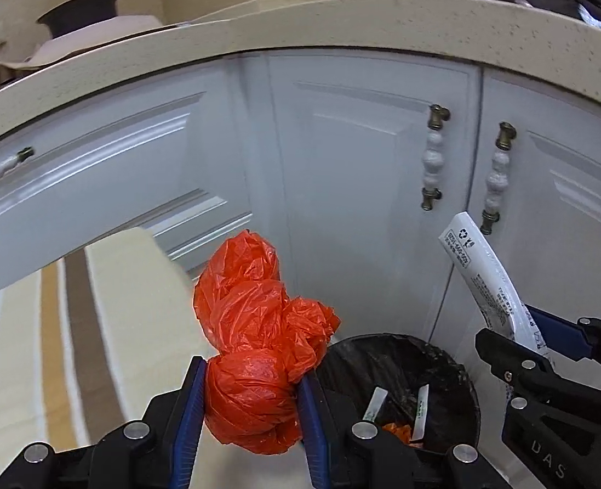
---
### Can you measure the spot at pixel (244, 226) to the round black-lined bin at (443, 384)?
The distance is about 48 cm.

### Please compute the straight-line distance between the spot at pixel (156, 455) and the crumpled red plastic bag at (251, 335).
It's about 5 cm.

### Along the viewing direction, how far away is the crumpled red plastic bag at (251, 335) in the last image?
Maybe 11 cm.

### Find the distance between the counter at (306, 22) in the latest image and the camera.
Close to 36 cm.

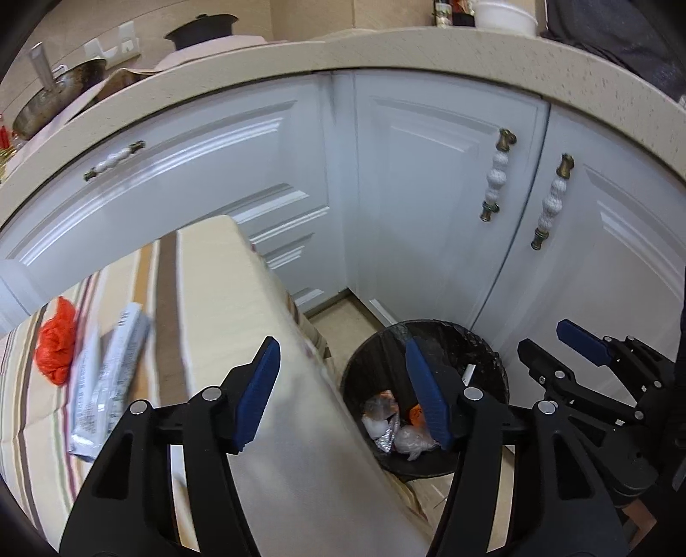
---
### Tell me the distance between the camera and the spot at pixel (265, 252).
Looks like 58 cm.

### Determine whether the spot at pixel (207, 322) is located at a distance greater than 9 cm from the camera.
yes

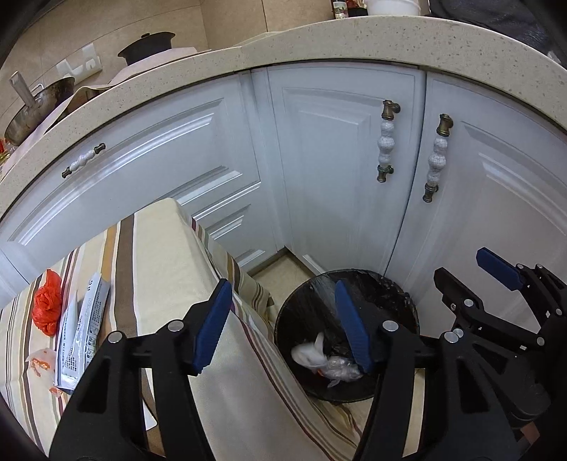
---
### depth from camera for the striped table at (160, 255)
It's roughly 22 cm from the lens.

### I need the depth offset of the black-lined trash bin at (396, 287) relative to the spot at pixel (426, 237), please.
The black-lined trash bin at (396, 287) is farther by 9 cm.

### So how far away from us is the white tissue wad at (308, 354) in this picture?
I'd estimate 40 cm.

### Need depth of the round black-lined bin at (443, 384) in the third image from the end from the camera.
The depth is 45 cm.

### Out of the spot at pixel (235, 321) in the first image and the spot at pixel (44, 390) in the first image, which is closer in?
The spot at pixel (235, 321) in the first image is nearer.

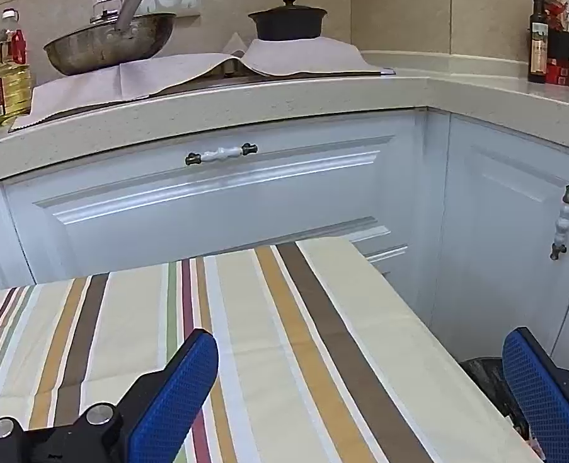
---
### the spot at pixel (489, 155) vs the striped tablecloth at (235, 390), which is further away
The spot at pixel (489, 155), by depth.

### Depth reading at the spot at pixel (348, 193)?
About 75 cm from the camera.

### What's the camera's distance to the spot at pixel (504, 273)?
Approximately 62 cm.

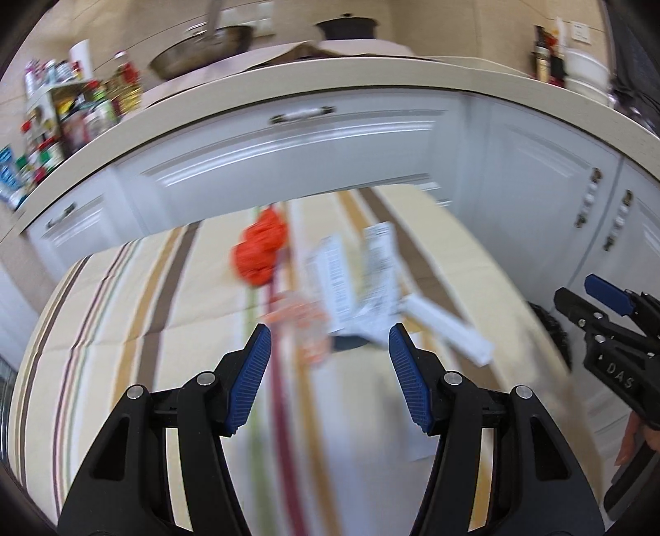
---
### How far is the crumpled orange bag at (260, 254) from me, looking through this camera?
Roughly 25 cm.

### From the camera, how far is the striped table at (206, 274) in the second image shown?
Estimated at 23 cm.

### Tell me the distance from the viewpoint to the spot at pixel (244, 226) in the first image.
68 cm from the camera.

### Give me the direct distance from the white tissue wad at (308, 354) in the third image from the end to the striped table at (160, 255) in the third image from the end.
It's about 35 cm.

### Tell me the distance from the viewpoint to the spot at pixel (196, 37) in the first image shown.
That's 43 cm.

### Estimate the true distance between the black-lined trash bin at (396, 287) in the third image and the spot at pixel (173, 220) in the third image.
Roughly 41 cm.

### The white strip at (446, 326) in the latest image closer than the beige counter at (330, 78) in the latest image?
yes

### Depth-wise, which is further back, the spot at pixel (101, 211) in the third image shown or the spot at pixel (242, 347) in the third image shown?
The spot at pixel (101, 211) in the third image shown, by depth.

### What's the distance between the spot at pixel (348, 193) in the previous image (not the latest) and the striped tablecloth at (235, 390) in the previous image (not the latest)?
Just about 50 cm.

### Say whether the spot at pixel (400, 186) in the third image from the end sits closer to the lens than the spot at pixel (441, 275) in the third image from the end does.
no

